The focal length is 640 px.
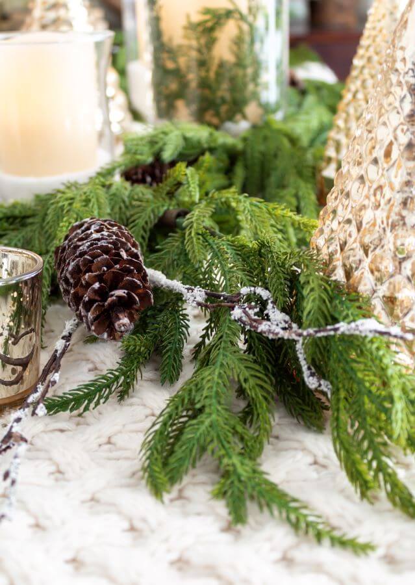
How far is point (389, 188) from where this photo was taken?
325mm

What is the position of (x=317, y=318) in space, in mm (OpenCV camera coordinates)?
(57, 14, 330)

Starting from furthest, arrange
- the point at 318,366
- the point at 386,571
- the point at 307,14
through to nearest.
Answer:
1. the point at 307,14
2. the point at 318,366
3. the point at 386,571

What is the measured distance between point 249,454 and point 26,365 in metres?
0.14

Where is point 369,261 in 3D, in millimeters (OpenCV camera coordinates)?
(86, -16, 338)

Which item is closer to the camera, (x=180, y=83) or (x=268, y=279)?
(x=268, y=279)

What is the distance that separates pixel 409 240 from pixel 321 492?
13cm

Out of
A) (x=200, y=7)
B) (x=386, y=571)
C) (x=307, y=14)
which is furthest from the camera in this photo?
(x=307, y=14)

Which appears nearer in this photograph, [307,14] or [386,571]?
[386,571]

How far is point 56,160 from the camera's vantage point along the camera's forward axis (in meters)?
0.63

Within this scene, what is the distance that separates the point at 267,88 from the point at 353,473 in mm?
568

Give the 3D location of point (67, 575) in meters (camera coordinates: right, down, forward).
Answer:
(-0.06, 0.11, 0.26)

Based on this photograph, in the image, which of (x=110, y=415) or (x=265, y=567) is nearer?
(x=265, y=567)

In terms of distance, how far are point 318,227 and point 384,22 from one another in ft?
1.01

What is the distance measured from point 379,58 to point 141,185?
0.25 metres

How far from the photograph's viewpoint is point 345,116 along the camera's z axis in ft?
2.01

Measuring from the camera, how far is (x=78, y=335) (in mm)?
450

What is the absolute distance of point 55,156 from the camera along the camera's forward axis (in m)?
0.63

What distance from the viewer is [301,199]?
23.0 inches

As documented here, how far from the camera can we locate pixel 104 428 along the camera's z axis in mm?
352

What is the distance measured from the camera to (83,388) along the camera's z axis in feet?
1.20

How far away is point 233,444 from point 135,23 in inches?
36.8

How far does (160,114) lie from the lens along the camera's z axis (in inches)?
30.7
